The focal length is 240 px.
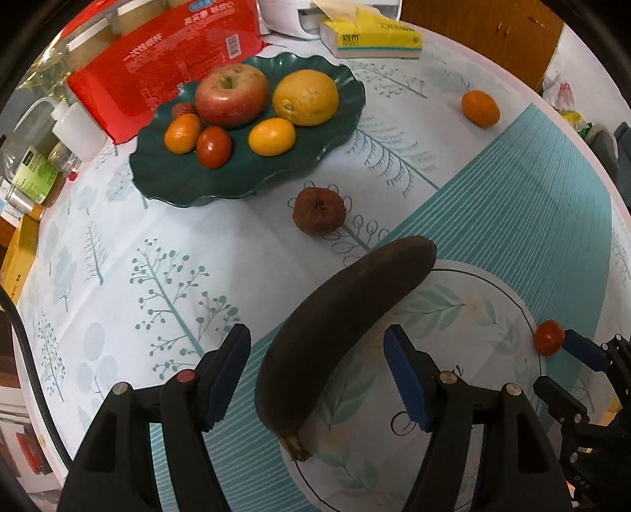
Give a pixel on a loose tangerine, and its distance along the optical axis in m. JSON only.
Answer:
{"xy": [480, 108], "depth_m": 0.166}

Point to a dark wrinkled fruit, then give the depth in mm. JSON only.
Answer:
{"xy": [320, 211], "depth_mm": 137}

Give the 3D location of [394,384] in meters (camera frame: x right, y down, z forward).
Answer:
(0.048, 0.070, 0.126)

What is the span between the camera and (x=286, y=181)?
175 millimetres

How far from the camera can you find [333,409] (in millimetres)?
124

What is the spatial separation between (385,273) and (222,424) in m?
0.136

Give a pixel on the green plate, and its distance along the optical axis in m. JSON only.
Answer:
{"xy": [166, 177], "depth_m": 0.173}

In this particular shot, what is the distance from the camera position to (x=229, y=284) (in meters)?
0.153

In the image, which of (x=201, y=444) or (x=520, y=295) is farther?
(x=520, y=295)

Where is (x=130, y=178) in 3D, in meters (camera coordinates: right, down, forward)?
(-0.206, -0.100, 0.202)

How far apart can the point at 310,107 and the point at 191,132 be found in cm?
10.5

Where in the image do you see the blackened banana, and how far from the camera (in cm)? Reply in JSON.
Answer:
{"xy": [339, 327], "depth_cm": 11.4}

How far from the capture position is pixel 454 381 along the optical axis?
0.224 ft

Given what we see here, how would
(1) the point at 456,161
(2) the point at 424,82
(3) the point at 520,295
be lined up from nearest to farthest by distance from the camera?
(3) the point at 520,295, (1) the point at 456,161, (2) the point at 424,82

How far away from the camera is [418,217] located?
6.23 inches

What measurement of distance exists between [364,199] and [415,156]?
67 millimetres

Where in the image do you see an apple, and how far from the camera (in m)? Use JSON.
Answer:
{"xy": [232, 95], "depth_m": 0.149}

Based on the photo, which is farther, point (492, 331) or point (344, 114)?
point (344, 114)

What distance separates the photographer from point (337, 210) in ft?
0.459

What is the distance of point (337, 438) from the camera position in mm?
118

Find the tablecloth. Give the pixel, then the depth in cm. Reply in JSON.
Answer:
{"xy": [118, 276], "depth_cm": 16.3}

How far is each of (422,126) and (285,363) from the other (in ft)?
0.759

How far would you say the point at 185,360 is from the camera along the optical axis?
5.47 inches
